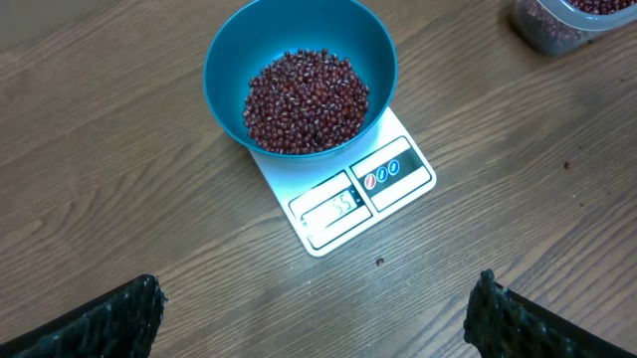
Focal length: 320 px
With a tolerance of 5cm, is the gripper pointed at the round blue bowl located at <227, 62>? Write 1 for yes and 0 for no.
0
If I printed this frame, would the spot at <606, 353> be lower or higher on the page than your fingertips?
In the frame, the spot at <606, 353> appears lower than the fingertips.
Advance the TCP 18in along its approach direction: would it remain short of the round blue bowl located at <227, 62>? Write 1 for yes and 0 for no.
0
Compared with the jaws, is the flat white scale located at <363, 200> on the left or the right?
I'm going with right.
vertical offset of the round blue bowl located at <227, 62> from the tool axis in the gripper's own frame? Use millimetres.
Shift 38mm up.
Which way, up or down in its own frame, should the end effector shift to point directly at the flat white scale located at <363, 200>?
Move down.
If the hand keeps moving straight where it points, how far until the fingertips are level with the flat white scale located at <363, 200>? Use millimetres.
About 213mm along the axis.
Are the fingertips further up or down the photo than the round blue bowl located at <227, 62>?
The fingertips are further down in the photo.
